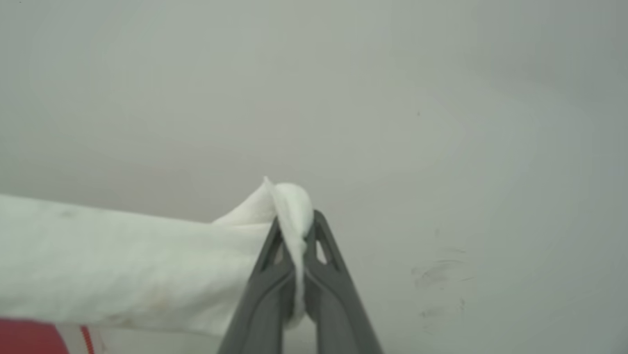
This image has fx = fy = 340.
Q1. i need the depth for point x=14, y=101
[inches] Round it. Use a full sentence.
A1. Relative to the camera, point x=14, y=101 sits at a depth of 18 in.

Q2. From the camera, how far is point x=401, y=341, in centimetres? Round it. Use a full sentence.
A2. Point x=401, y=341 appears at a camera distance of 64 cm.

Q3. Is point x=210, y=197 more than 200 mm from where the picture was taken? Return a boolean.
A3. true

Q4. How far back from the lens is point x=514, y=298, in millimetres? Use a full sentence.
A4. The distance between the lens and point x=514, y=298 is 609 mm.

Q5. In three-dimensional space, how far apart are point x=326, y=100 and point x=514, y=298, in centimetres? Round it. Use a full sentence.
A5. Between point x=326, y=100 and point x=514, y=298, the distance is 49 cm.

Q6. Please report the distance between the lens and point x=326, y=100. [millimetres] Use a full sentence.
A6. In this image, the depth of point x=326, y=100 is roughly 479 mm.

